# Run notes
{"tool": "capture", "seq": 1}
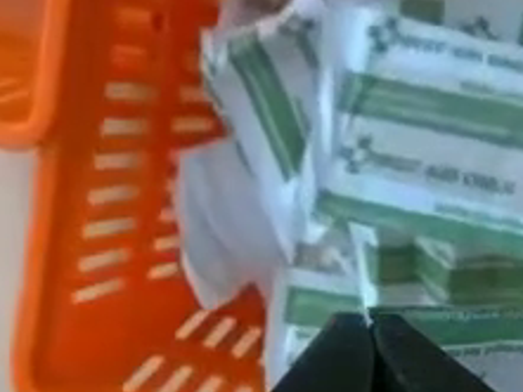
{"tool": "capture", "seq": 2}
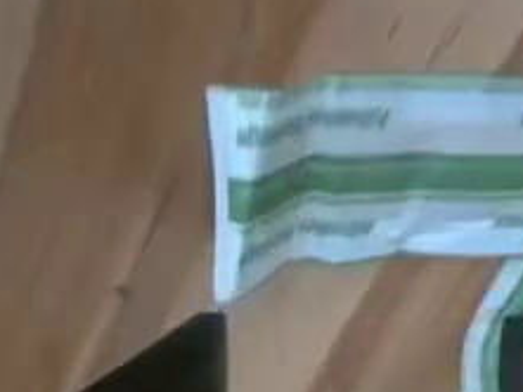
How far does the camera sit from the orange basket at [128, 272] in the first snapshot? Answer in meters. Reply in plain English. Estimated at 0.166 meters.
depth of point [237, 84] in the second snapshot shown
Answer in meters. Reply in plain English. I'd estimate 0.118 meters.
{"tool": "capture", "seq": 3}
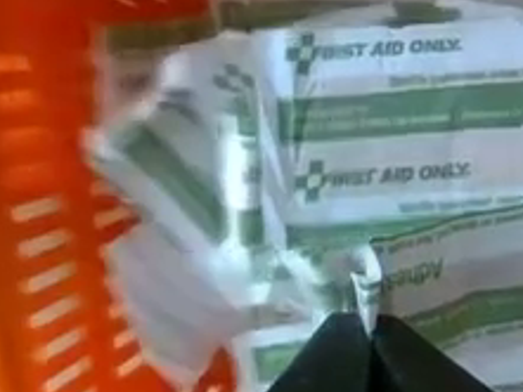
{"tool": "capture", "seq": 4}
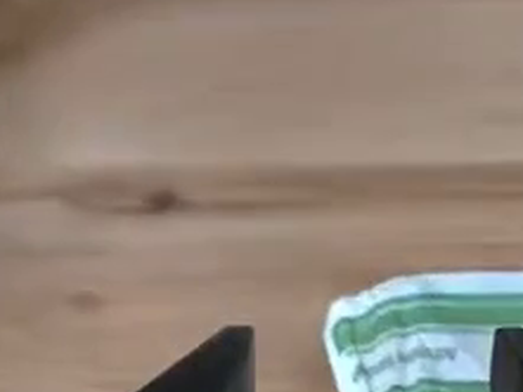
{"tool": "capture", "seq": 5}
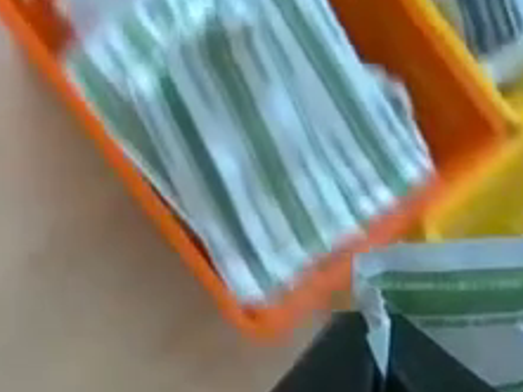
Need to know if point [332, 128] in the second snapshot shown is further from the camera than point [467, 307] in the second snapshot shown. No
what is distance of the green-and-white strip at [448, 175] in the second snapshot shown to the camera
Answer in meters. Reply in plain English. Depth: 0.131 meters.
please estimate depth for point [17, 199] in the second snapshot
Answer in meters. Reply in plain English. It's roughly 0.121 meters from the lens.
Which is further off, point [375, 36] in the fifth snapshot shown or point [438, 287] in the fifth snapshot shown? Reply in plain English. Point [375, 36] in the fifth snapshot shown, I'd say.
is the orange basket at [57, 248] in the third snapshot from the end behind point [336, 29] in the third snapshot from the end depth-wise Yes
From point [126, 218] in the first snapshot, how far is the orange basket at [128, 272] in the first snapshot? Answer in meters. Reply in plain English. Roughly 0.013 meters in a straight line.
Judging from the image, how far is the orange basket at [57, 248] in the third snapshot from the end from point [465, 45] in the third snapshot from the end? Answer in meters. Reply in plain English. 0.088 meters or so.
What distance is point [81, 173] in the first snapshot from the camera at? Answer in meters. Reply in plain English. That's 0.148 meters.
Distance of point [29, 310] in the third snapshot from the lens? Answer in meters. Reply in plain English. Around 0.149 meters.
